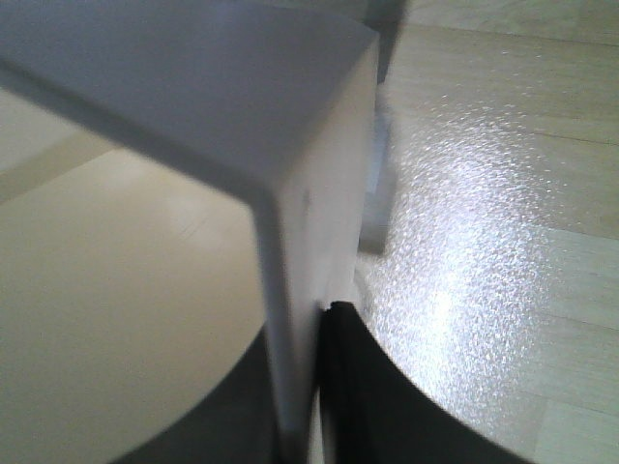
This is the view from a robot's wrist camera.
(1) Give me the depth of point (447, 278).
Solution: 731mm.
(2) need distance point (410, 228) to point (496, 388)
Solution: 274mm.
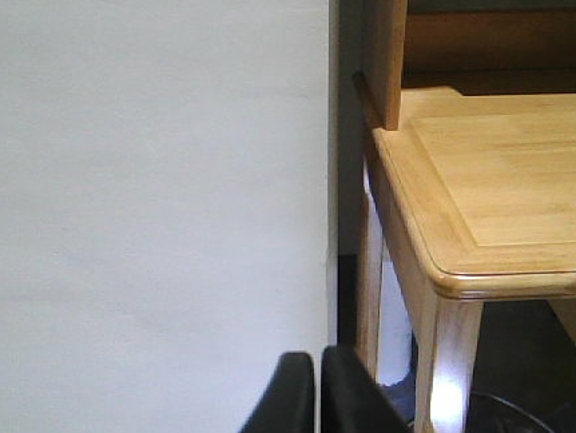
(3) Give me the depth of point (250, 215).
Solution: 792mm.
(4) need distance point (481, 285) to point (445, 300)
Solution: 37mm.
